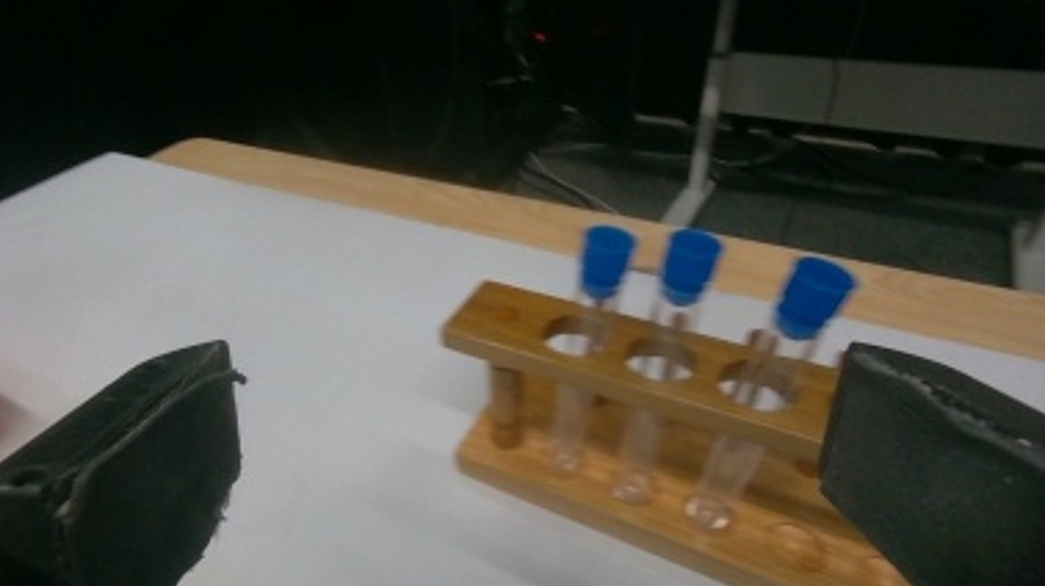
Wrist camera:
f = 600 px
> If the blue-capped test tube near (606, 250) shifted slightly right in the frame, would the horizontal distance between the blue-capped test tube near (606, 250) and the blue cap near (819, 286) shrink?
Yes.
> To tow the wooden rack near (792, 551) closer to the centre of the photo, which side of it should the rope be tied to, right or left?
Left.
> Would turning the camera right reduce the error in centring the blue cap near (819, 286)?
Yes.
